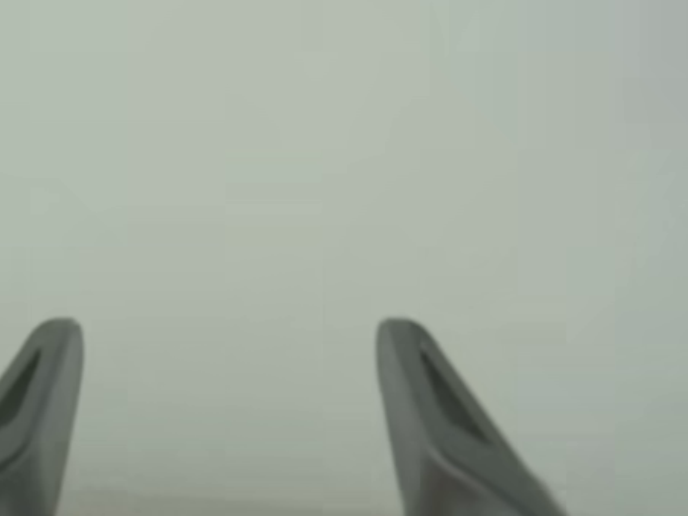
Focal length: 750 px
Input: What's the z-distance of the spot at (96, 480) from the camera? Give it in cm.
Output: about 68.9 cm
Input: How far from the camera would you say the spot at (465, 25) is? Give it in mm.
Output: about 592 mm
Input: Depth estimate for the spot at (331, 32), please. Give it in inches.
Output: about 23.5 in
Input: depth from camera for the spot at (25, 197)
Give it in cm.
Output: about 63.2 cm
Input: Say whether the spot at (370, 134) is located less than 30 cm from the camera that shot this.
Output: no
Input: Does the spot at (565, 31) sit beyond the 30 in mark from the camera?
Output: no
